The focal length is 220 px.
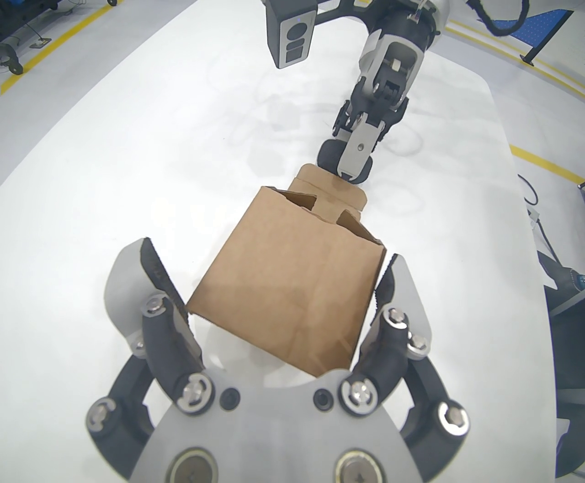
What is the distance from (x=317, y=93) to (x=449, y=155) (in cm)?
20.5

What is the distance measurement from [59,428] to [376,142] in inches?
12.90

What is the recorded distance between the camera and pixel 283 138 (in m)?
0.258

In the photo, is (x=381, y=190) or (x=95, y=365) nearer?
(x=95, y=365)

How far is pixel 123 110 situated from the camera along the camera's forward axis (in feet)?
0.794

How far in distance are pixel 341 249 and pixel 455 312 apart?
170 mm

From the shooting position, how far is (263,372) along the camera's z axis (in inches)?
6.31

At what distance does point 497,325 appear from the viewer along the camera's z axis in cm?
20.3

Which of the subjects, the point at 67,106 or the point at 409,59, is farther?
the point at 67,106

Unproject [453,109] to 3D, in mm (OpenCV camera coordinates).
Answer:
(291, -227, 345)

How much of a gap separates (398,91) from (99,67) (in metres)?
1.780

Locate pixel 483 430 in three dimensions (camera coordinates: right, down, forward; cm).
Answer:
(17.1, 15.5, 16.2)

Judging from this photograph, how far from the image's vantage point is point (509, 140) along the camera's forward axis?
133.5 centimetres

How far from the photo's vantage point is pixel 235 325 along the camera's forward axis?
99 millimetres

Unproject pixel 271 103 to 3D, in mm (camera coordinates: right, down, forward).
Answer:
(-11, -184, 279)

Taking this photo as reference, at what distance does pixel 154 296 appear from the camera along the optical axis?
83 millimetres

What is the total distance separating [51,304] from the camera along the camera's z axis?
0.156 m

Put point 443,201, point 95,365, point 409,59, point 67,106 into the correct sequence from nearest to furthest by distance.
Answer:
point 95,365, point 409,59, point 443,201, point 67,106

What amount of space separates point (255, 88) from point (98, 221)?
24.9cm

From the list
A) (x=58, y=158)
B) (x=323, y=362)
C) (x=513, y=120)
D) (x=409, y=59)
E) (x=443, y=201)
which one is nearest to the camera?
(x=323, y=362)

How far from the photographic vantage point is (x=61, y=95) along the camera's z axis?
1.055 meters

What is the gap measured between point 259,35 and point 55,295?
1.475 ft
